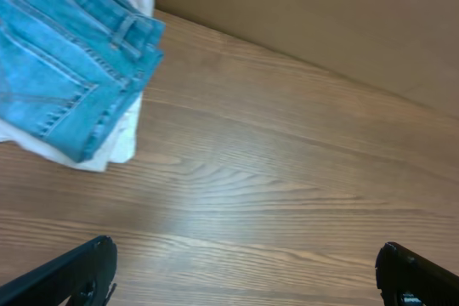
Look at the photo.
The straight-line distance between the gripper tips and the jeans at (69, 55) is 375 millimetres.
The Euclidean distance from the gripper fingertips to the pocket at (31, 89) is 364 millimetres.
